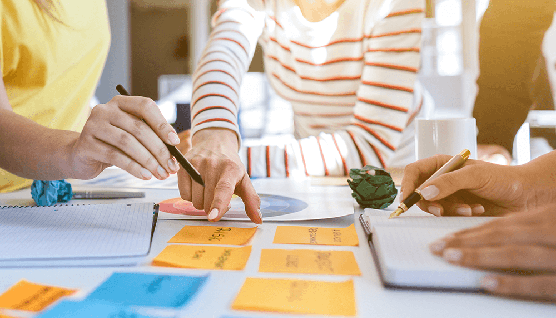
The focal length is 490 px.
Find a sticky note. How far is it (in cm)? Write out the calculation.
Position in the image: (149, 289)
Edge pixels: (89, 295), (200, 287)
Apparent size = √((200 - 89)² + (295 - 287)²) = 111 px
Physical size ≈ 7.5 cm
Distance from the camera = focal length × physical size / apparent size = 490 × 7.5 / 111 = 33.1 cm
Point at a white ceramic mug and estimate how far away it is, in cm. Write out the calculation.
Position in the image: (445, 136)
Edge pixels: (415, 138), (476, 135)
Apparent size = √((476 - 415)² + (138 - 135)²) = 61 px
Physical size ≈ 8.5 cm
Distance from the camera = focal length × physical size / apparent size = 490 × 8.5 / 61 = 68.3 cm
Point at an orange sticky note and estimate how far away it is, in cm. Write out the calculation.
Position in the image: (308, 262)
Edge pixels: (261, 259), (356, 263)
Apparent size = √((356 - 261)² + (263 - 259)²) = 95 px
Physical size ≈ 7.4 cm
Distance from the camera = focal length × physical size / apparent size = 490 × 7.4 / 95 = 38.2 cm
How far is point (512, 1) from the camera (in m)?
0.953
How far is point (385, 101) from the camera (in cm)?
80.3
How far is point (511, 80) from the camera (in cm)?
95.7
